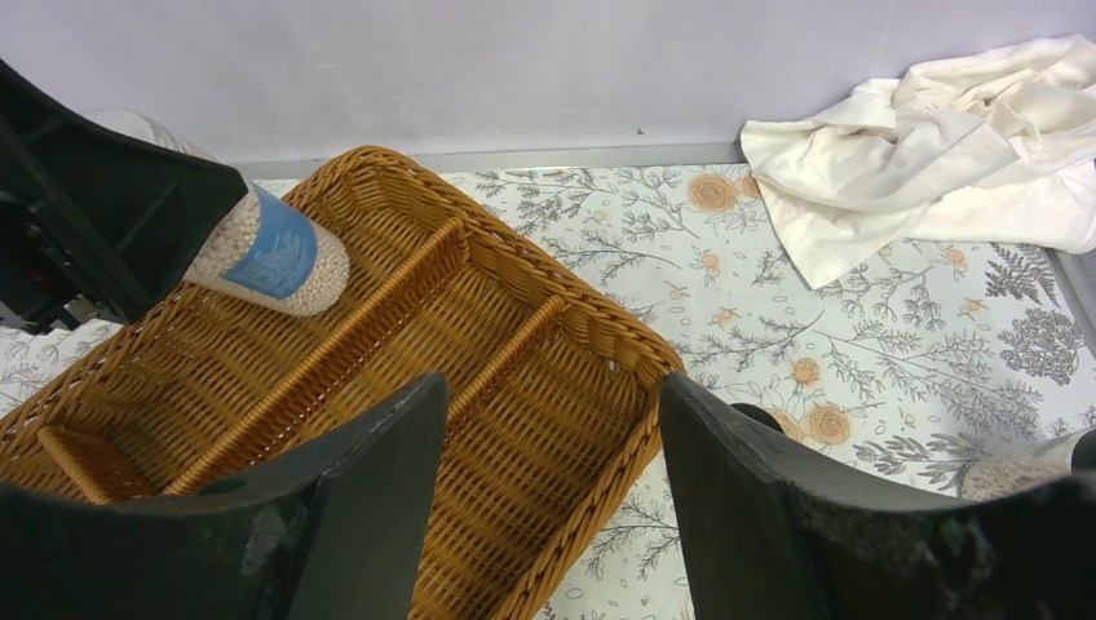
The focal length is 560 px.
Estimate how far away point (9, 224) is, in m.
0.17
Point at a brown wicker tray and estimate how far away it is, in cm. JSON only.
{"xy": [222, 380], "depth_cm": 38.1}
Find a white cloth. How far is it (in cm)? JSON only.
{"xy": [945, 158], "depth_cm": 35.9}
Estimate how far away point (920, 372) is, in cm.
39.5
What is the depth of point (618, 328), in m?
0.34
